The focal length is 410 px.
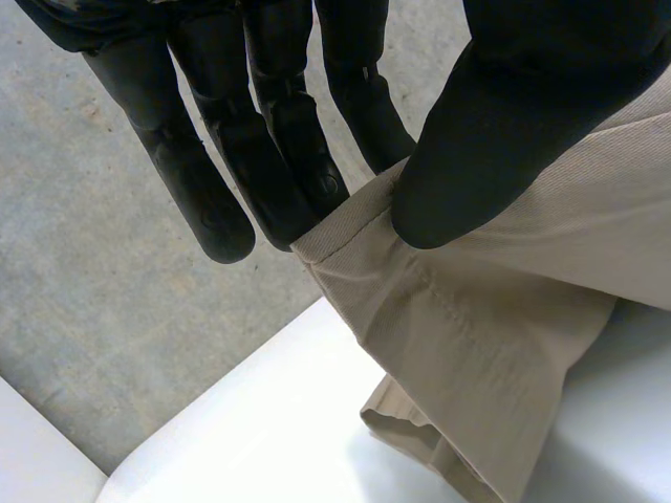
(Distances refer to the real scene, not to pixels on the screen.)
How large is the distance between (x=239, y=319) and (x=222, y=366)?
0.077 metres

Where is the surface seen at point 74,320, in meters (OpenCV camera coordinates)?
(-0.369, 0.092, 0.577)

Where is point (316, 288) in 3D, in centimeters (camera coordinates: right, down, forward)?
(-3.2, 5.3, 64.4)

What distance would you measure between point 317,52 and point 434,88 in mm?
194

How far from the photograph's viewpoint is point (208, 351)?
2.029 ft

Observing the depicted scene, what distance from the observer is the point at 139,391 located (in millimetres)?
604

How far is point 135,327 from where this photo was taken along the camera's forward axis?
1.950 ft

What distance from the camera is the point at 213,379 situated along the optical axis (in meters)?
0.623

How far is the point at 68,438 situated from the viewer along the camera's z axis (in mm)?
586

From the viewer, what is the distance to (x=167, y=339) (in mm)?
605

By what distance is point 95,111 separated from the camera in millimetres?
558

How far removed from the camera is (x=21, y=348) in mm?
566

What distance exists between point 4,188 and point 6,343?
212 millimetres

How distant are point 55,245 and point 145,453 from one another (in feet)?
1.028
